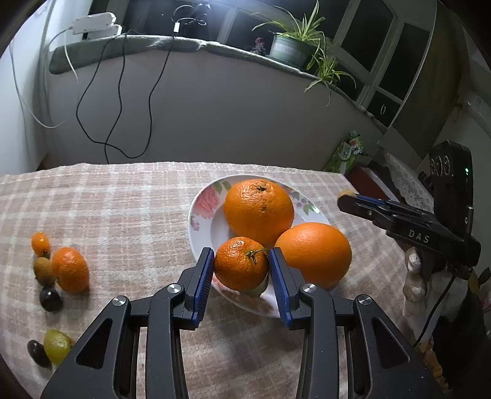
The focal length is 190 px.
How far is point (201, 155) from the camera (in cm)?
60.3
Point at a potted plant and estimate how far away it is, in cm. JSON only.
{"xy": [291, 46], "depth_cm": 44.2}
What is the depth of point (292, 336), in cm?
14.4
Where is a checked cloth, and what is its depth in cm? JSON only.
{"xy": [122, 209], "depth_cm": 18.8}
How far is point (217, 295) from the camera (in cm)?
16.1
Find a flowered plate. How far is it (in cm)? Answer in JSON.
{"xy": [202, 221], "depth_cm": 18.1}
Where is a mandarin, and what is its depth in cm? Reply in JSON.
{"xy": [241, 263], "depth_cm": 11.3}
